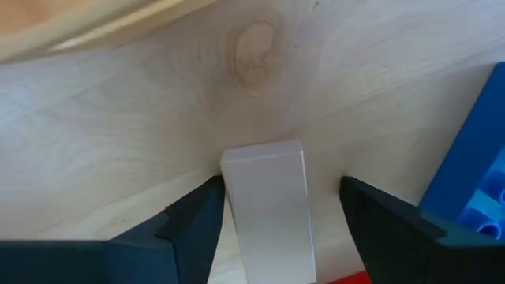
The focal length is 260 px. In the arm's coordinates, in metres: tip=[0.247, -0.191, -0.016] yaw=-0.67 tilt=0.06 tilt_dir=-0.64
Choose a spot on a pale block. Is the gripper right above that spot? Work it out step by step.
Pale block: at (267, 207)
Going straight down, the gripper lands at: (278, 188)
Offset right in the image ≈ -0.006 m
Offset up in the image ≈ -0.001 m
Image right, in the arm's axes = (cos(yaw), sin(yaw)) = (cos(-0.67), sin(-0.67)) = (0.784, -0.621)
Image up, in the arm's axes = (-sin(yaw), cos(yaw)) = (0.621, 0.784)
Move = offset right × image right + offset up × image up = -0.006 × (0.784, -0.621) + (-0.001) × (0.621, 0.784) = (-0.005, 0.003) m
Goal = tip + move = (0.247, -0.191) + (-0.005, 0.003) = (0.242, -0.188) m
Length of the move = √((-0.005)² + 0.003²) = 0.006 m
Lined up (within 0.02 m)? 0.006 < 0.02, so yes
